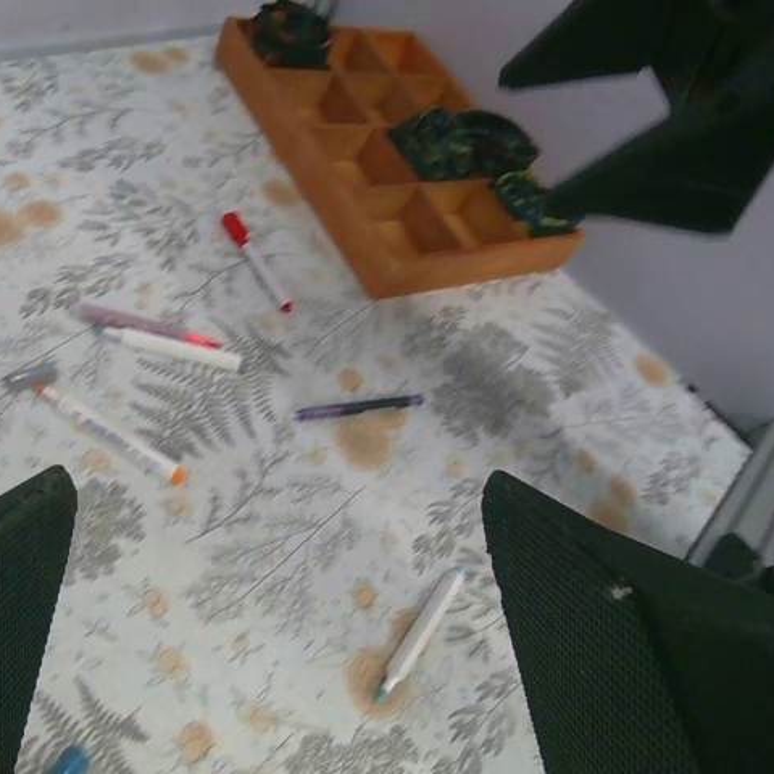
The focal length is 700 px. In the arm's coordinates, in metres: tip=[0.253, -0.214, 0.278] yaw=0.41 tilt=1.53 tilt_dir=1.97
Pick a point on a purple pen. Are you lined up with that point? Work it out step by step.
Purple pen: pixel (337, 410)
Going straight down, the gripper lands at: (109, 734)
Gap right in the image ≈ 0.131 m
Gap up in the image ≈ 0.231 m
Image right, in the arm's axes = (cos(yaw), sin(yaw)) = (cos(0.41), sin(0.41)) = (0.917, 0.399)
Image up, in the arm's axes = (-sin(yaw), cos(yaw)) = (-0.399, 0.917)
Move = gap right × image right + gap up × image up = 0.131 × (0.917, 0.399) + 0.231 × (-0.399, 0.917) = (0.028, 0.264) m
New position = tip + move = (0.253, -0.214) + (0.028, 0.264) = (0.281, 0.050) m
Distance to move = √(0.028² + 0.264²) = 0.265 m
Lined up (within 0.02 m)? 0.265 ≥ 0.02, so no
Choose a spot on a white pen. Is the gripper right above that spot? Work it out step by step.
White pen: pixel (447, 587)
Going straight down, the gripper lands at: (109, 734)
Gap right in the image ≈ 0.205 m
Gap up in the image ≈ 0.103 m
Image right, in the arm's axes = (cos(yaw), sin(yaw)) = (cos(0.41), sin(0.41)) = (0.917, 0.399)
Image up, in the arm's axes = (-sin(yaw), cos(yaw)) = (-0.399, 0.917)
Move = gap right × image right + gap up × image up = 0.205 × (0.917, 0.399) + 0.103 × (-0.399, 0.917) = (0.147, 0.176) m
New position = tip + move = (0.253, -0.214) + (0.147, 0.176) = (0.400, -0.038) m
Distance to move = √(0.147² + 0.176²) = 0.229 m
Lined up (within 0.02 m)? 0.229 ≥ 0.02, so no
